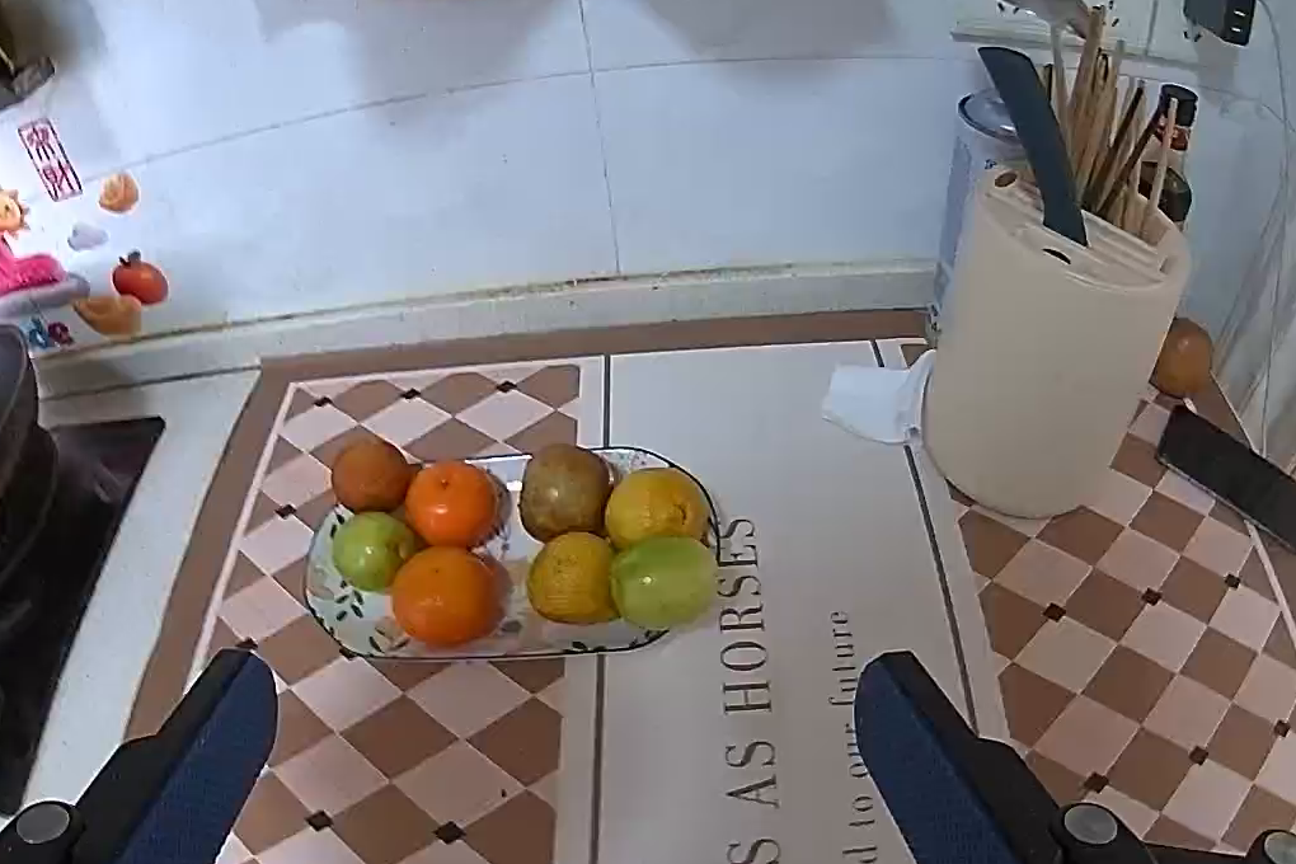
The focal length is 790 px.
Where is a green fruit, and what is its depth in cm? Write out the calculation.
Position in the image: (663, 580)
Endpoints: (611, 583), (714, 583)
Size in the image = 714 - 611 = 103 px
True size ~ 5.7 cm
Distance from the camera = focal length * true size / size in the image = 790 * 5.7 / 103 = 43.7 cm
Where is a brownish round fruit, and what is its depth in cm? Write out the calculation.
Position in the image: (374, 477)
Endpoints: (334, 462), (406, 491)
Size in the image = sqrt((406 - 334)**2 + (491 - 462)**2) = 78 px
True size ~ 5.4 cm
Distance from the camera = focal length * true size / size in the image = 790 * 5.4 / 78 = 54.7 cm
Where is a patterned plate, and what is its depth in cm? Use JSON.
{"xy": [352, 614], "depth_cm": 50.6}
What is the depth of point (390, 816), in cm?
42.0
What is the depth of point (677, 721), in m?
0.439
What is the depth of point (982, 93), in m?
0.465
